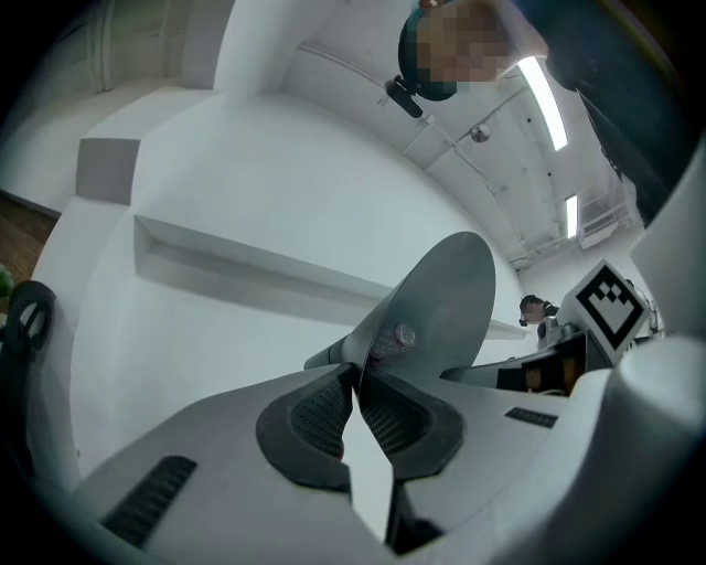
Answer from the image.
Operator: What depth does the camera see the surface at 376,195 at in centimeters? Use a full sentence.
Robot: The surface at 376,195 lies at roughly 88.6 centimeters from the camera.
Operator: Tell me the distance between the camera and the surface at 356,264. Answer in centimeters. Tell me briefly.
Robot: The surface at 356,264 is at a depth of 62.3 centimeters.
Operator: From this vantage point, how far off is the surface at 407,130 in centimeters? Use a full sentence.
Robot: Seen from the camera, the surface at 407,130 lies at a depth of 122.5 centimeters.
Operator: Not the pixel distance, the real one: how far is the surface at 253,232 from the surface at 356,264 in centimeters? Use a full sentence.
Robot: In the real scene, the surface at 253,232 and the surface at 356,264 are separated by 37.2 centimeters, point to point.
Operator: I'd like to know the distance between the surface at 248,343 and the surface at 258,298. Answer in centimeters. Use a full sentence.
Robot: distance from the surface at 248,343 to the surface at 258,298 is roughly 15.9 centimeters
